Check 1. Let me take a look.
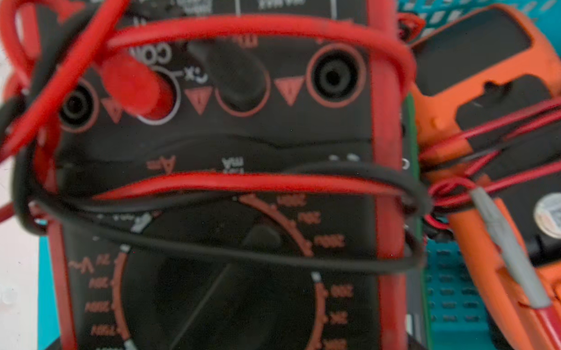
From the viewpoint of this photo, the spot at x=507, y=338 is 18.8 cm away.
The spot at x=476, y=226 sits 17.8 cm from the camera.
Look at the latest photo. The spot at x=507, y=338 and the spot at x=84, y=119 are 22.6 cm apart.
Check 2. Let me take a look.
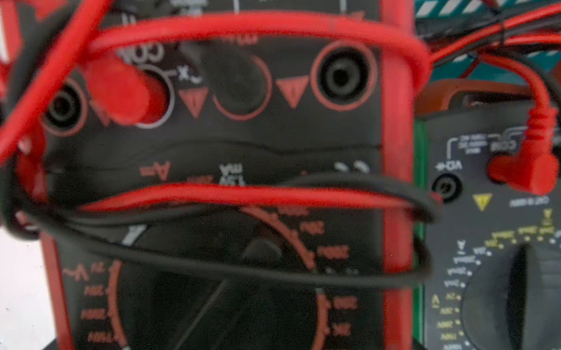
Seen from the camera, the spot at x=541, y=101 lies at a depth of 10.4 cm.
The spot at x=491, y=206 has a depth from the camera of 11.9 cm.
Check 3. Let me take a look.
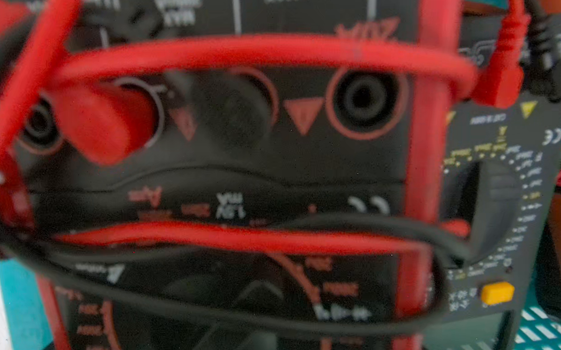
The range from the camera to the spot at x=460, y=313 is 15.1 cm.
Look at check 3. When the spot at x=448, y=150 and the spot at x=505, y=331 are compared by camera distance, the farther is the spot at x=505, y=331.
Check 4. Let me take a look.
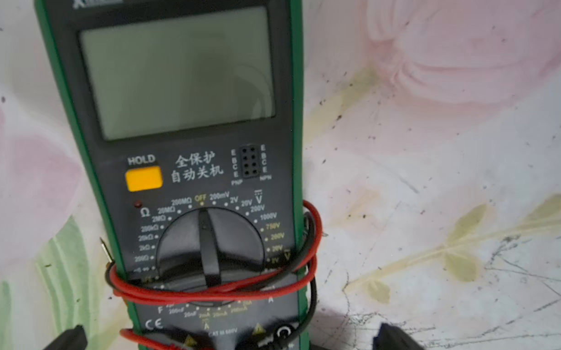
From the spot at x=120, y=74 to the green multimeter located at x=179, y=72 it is 2.0 cm.
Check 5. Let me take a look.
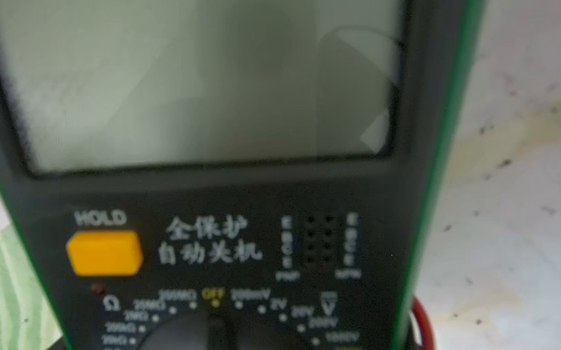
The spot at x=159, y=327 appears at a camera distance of 5.8 cm.
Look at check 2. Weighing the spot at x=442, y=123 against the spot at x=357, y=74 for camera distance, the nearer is the spot at x=357, y=74.
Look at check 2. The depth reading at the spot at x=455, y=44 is 13.3 cm.
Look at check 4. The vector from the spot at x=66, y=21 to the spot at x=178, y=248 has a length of 8.4 cm.
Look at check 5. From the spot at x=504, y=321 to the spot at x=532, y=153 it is 5.6 cm.
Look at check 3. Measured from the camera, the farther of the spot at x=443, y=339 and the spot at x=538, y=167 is the spot at x=443, y=339.
